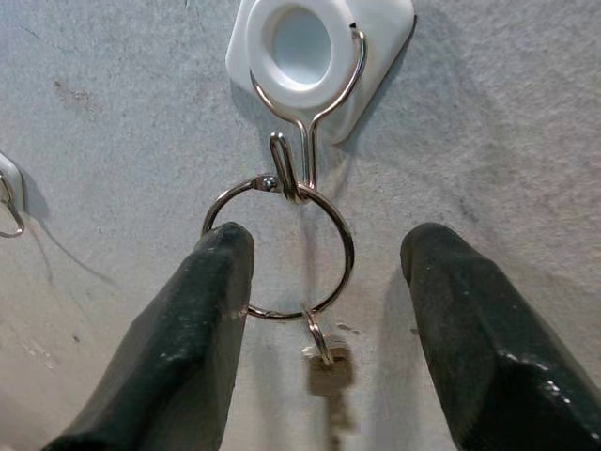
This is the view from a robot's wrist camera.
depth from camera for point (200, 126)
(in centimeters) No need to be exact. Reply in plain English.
Point (200, 126) lies at roughly 13 cm from the camera.

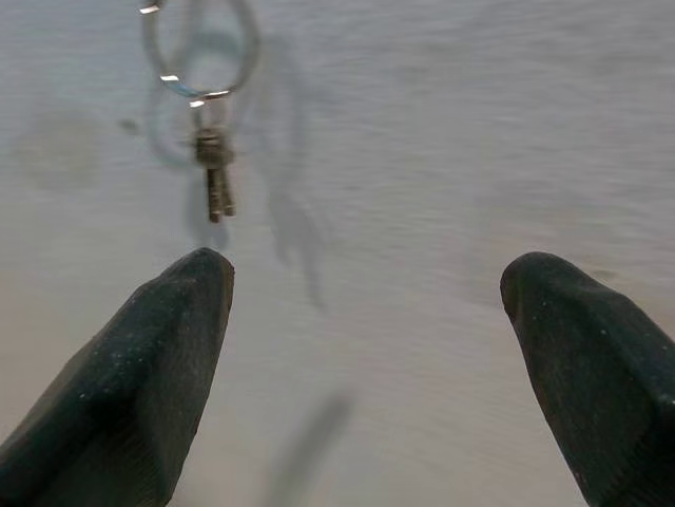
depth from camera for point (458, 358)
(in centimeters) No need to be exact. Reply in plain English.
Point (458, 358) lies at roughly 18 cm from the camera.

